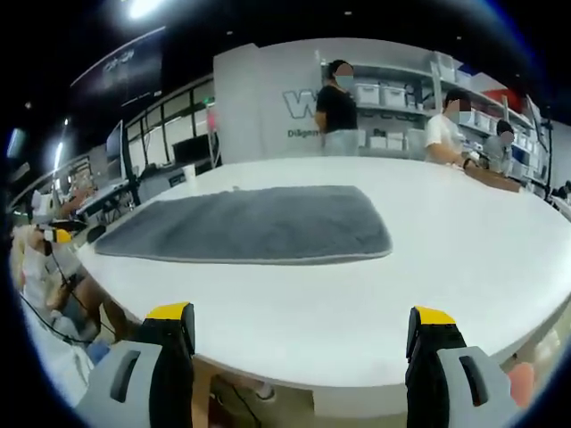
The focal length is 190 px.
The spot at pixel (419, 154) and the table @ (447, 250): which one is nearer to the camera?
The table @ (447, 250) is nearer.
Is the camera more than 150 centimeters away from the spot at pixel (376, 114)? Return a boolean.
True
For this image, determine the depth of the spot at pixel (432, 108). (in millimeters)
1944 millimeters or so.
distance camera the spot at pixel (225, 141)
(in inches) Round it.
That's 105 inches.
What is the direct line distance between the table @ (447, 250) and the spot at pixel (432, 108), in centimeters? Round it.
Estimated: 315 centimeters.
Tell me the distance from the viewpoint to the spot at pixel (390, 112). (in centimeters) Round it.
221 centimeters from the camera.
